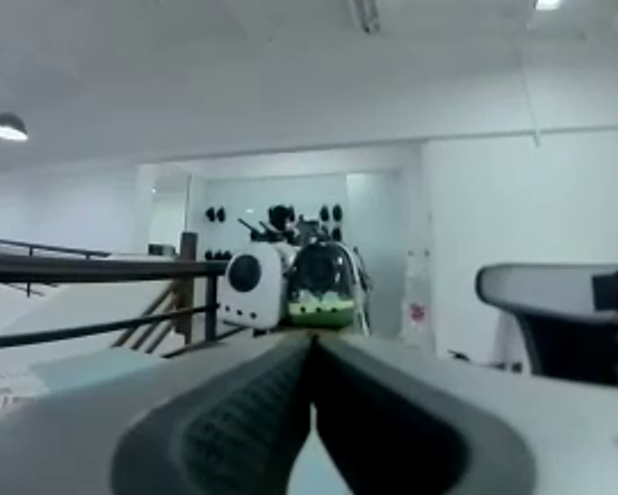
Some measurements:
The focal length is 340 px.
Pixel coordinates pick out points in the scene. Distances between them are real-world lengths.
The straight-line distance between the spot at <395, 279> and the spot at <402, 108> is 2.51 meters.
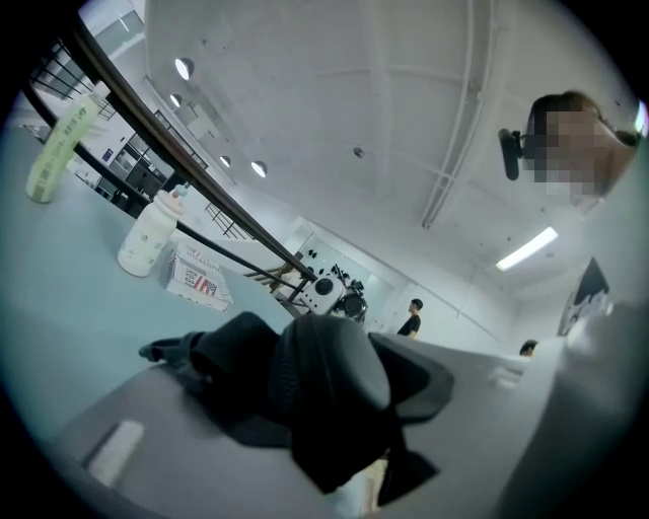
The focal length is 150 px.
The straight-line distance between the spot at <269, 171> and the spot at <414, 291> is 5.66 meters.
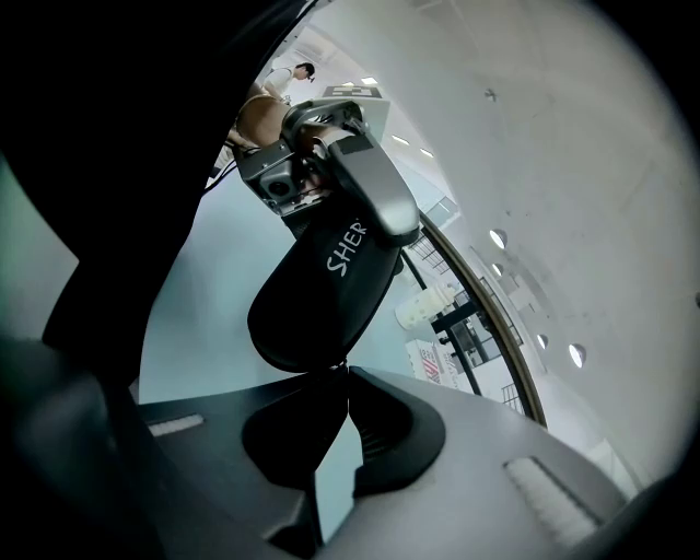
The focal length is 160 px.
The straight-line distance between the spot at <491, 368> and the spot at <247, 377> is 7.62 meters.
